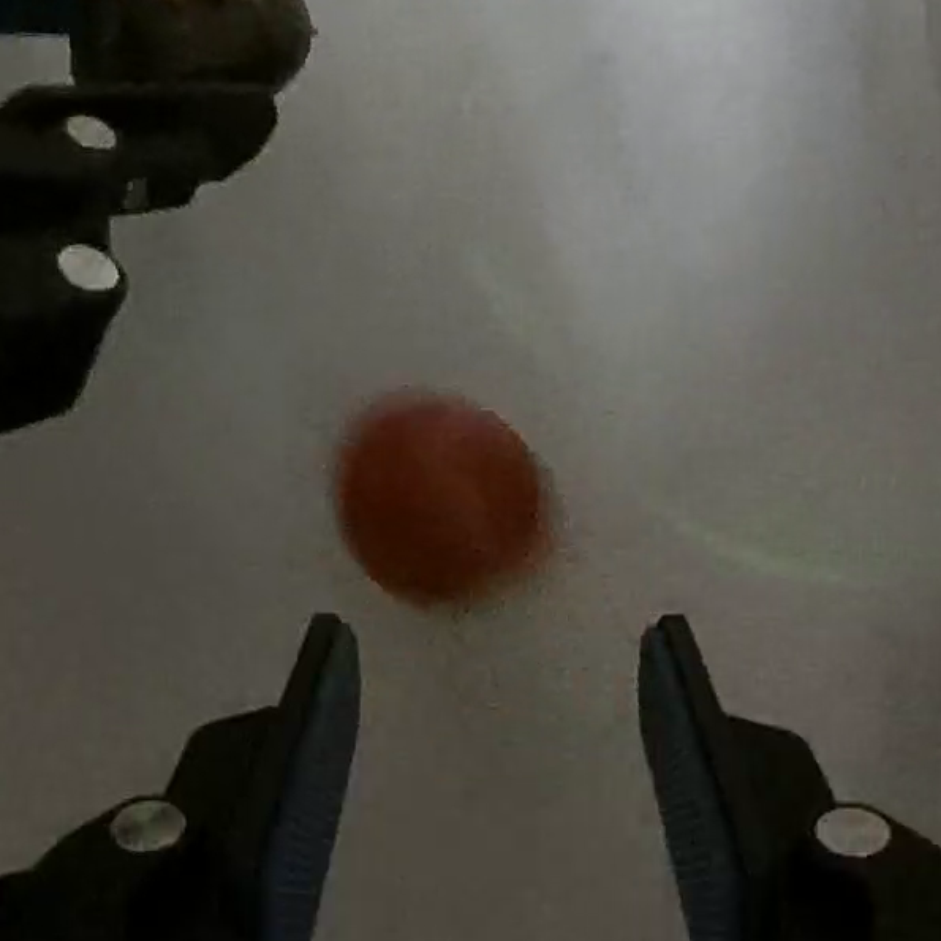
Input: The box located at (805, 245) and the tomato located at (442, 502): distance?
Output: Between the box located at (805, 245) and the tomato located at (442, 502), the distance is 102mm.
Input: Confirm or deny: the tomato located at (442, 502) is wider than 20mm.
Output: yes
Input: What distance separates the tomato located at (442, 502) from the camera?
Output: From the viewpoint of this photo, the tomato located at (442, 502) is 216mm away.
Input: closer to camera: the box located at (805, 245) or the dark fruit located at (220, 8)?
Output: Of the box located at (805, 245) and the dark fruit located at (220, 8), the lower depth value goes to the dark fruit.
